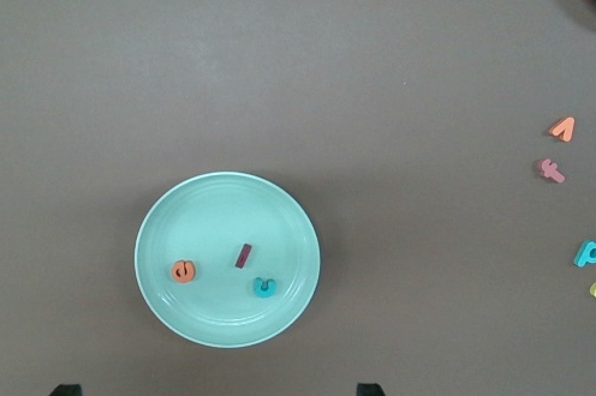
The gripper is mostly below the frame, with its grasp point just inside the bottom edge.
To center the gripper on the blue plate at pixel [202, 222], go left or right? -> Hmm, left.
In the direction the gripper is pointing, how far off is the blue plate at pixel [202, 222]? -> Close to 14 in.
